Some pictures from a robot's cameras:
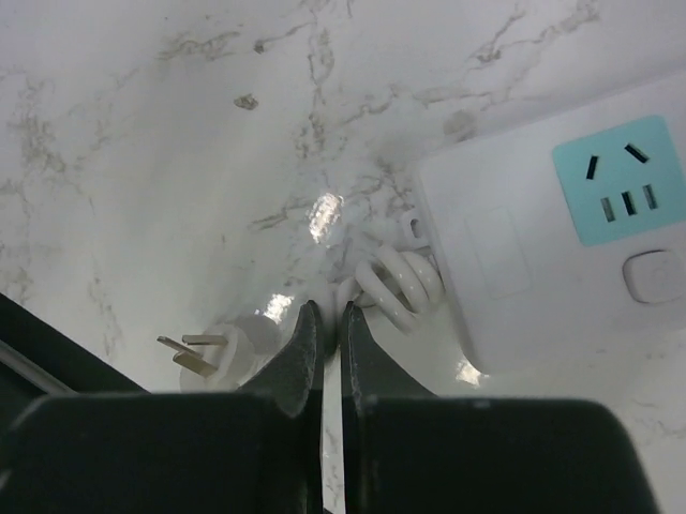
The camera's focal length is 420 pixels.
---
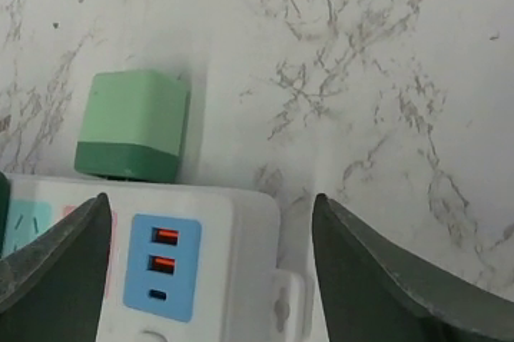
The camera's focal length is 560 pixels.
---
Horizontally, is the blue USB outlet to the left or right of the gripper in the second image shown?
Left
